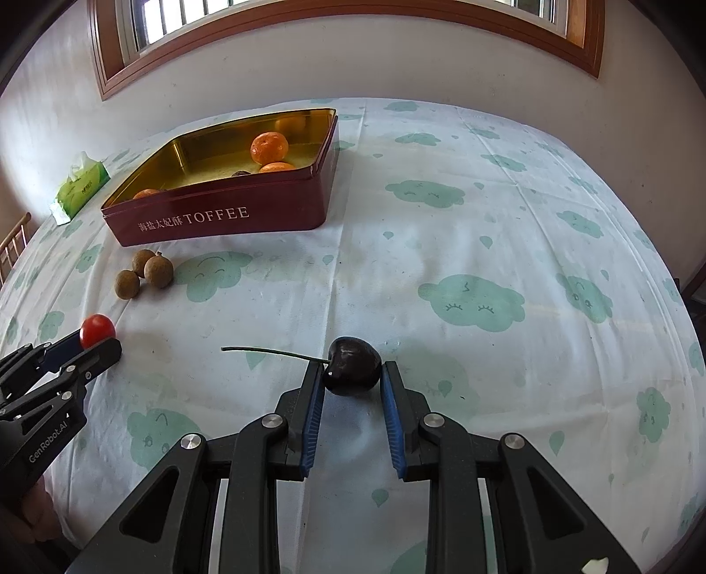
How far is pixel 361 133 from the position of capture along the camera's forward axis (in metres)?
0.322

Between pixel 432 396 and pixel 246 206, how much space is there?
175mm

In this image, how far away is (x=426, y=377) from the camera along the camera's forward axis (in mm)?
131

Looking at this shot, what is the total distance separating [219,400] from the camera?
0.410 ft

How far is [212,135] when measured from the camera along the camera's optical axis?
282 millimetres

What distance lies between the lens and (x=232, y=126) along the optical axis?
0.907ft

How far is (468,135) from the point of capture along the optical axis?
1.096ft

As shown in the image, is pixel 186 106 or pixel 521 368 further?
pixel 186 106

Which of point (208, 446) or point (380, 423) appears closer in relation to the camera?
point (208, 446)

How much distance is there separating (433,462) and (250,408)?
97 mm

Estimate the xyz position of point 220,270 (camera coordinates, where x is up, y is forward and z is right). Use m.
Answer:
(0.021, 0.178, -0.094)

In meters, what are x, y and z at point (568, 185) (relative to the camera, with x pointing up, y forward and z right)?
(0.160, 0.264, 0.304)

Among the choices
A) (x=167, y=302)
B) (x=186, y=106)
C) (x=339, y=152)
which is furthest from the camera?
(x=186, y=106)

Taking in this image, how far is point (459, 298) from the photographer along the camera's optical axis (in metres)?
0.159

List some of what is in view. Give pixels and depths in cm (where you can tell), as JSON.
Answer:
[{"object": "tin", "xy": [220, 217], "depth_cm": 18.9}, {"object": "longans", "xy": [159, 271], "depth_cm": 16.0}, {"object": "dark cherry", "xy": [353, 360], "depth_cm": 10.8}, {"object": "tomato", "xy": [98, 330]}]

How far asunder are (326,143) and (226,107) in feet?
2.086

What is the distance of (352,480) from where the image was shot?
10.2 cm

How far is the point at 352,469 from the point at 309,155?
11.95 inches
